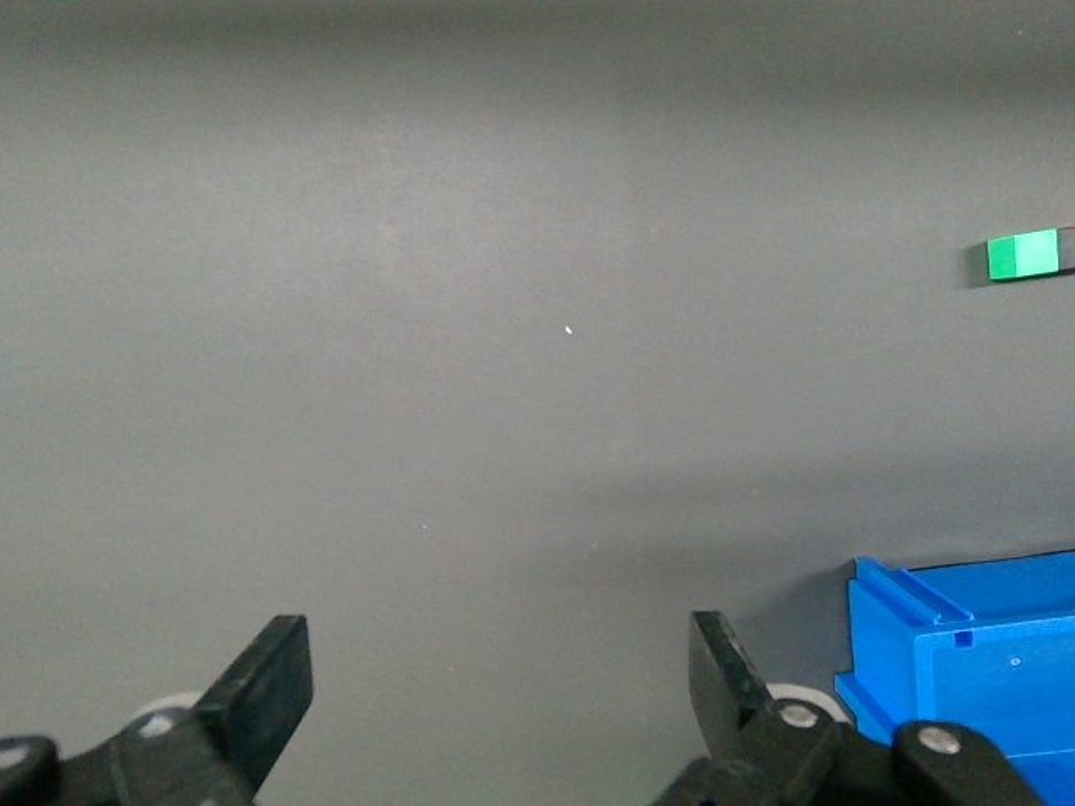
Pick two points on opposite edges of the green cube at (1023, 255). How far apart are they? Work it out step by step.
True span ~ 3.8 cm
Endpoints: (1020, 233), (1027, 276)
Span in the image = sqrt((1027 - 1020)**2 + (276 - 233)**2) = 44 px
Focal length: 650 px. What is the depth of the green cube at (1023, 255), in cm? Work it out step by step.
Depth = focal length * true span / span in the image = 650 * 3.8 / 44 = 56.1 cm
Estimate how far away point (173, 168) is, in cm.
56.4
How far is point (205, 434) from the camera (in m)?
0.59
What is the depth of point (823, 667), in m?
0.63
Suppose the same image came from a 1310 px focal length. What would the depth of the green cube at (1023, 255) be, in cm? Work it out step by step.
Depth = focal length * true span / span in the image = 1310 * 3.8 / 44 = 113.1 cm
